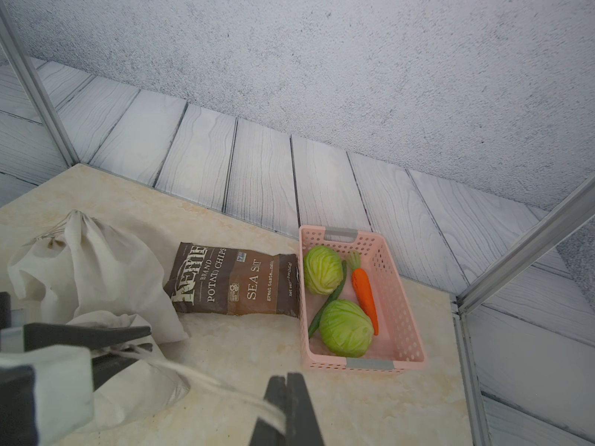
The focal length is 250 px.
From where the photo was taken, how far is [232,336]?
1.486 feet

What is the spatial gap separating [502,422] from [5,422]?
0.65 metres

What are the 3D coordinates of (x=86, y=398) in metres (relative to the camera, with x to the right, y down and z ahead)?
(-0.089, 0.068, 0.095)

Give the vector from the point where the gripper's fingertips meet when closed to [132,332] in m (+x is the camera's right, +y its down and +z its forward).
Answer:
(-0.122, 0.023, 0.089)

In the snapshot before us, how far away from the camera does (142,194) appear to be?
65.5 centimetres

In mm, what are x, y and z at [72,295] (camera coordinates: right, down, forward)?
(-347, 104, 357)

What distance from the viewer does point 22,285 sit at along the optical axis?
356mm

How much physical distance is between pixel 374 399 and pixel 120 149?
2.839ft

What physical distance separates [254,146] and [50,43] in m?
0.74

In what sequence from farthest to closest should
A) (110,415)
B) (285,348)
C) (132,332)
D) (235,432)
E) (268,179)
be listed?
(268,179)
(285,348)
(235,432)
(110,415)
(132,332)

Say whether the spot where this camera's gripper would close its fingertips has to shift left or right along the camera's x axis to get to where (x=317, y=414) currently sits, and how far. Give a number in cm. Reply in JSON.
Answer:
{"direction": "right", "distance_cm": 3.7}

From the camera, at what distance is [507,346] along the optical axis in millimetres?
557

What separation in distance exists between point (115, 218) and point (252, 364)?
1.545 ft

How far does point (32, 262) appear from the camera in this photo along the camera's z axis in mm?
358

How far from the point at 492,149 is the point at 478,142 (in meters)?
0.05

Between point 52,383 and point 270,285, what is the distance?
1.344 feet

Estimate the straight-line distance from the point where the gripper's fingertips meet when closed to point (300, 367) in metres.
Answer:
0.40

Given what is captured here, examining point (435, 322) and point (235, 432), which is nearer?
point (235, 432)

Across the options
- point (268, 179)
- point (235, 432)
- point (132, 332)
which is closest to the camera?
point (132, 332)

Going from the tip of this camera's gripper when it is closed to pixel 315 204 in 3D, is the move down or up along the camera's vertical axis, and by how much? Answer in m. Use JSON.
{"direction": "up", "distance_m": 0.100}

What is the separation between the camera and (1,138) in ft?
1.98

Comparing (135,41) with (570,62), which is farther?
(135,41)

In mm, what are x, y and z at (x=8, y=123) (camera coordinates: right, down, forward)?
(-773, -249, 634)

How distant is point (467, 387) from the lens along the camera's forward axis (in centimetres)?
48.1

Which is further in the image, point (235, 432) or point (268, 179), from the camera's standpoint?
point (268, 179)

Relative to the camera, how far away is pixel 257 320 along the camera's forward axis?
1.586ft

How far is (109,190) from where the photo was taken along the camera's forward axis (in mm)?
645
